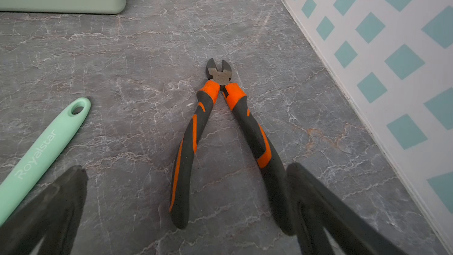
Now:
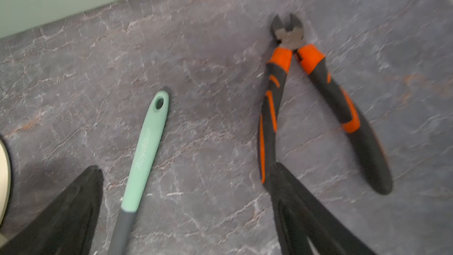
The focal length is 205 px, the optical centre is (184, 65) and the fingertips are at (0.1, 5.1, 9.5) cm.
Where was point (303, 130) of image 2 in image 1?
[222, 163]
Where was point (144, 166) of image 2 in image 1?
[28, 177]
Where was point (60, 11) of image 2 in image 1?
[1, 1]
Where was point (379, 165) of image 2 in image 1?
[290, 210]
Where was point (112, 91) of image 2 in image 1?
[23, 89]
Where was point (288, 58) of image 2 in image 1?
[216, 90]
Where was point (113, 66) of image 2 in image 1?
[37, 66]
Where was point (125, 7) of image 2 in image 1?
[75, 21]
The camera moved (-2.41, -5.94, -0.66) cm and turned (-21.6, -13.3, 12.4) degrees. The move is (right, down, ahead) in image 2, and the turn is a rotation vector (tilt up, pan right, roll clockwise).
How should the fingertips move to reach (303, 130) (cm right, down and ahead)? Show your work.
In image 1: (222, 163)
Lens distortion: small
Corrected for the turn = (222, 163) rotated by (21.6, 13.3, -12.4) degrees = (281, 68)
Disparity in y = 68 - 130 = -62 px
Pixels from centre = 68 - 65 = 3 px
Depth = (focal length * move down - pixels from centre * move ahead) / disparity = (205 * (-5.94) - 3 * (-0.66)) / (-62) = (-1217.7 - (-1.98)) / (-62) = -1215.72 / (-62) = 19.6 cm
Right of the camera ≈ 11.3 cm
Down from the camera ≈ 5.8 cm
Offset = (right, down, depth) - fingertips = (11.3, 5.8, 19.6) - (0.1, 5.1, 9.5) = (11.2, 0.7, 10.1) cm
Between the fingers? no
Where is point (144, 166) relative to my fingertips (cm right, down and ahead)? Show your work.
In image 1: (28, 177)
Lens distortion: small
Corrected for the turn = (28, 177) rotated by (21.6, 13.3, -12.4) degrees = (120, 102)
Disparity in y = 102 - 166 = -64 px
Pixels from centre = 102 - 65 = 37 px
Depth = (focal length * move down - pixels from centre * move ahead) / disparity = (205 * (-5.94) - 37 * (-0.66)) / (-64) = (-1217.7 - (-24.42)) / (-64) = -1193.28 / (-64) = 18.6 cm
Right of the camera ≈ -3.7 cm
Down from the camera ≈ 8.5 cm
Offset = (right, down, depth) - fingertips = (-3.7, 8.5, 18.6) - (0.1, 5.1, 9.5) = (-3.8, 3.4, 9.1) cm
Between the fingers? no
